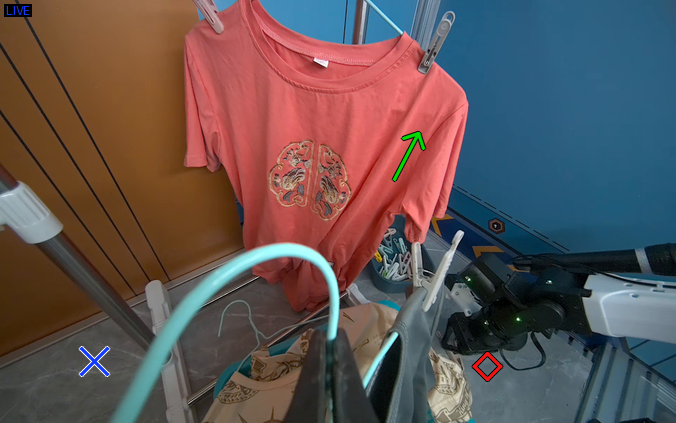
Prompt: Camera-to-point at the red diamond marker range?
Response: 51.3 centimeters

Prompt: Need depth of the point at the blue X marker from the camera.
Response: 46.2 centimeters

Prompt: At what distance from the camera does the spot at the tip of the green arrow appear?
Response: 32.4 centimeters

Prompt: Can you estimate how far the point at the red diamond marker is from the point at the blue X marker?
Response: 80.6 centimeters

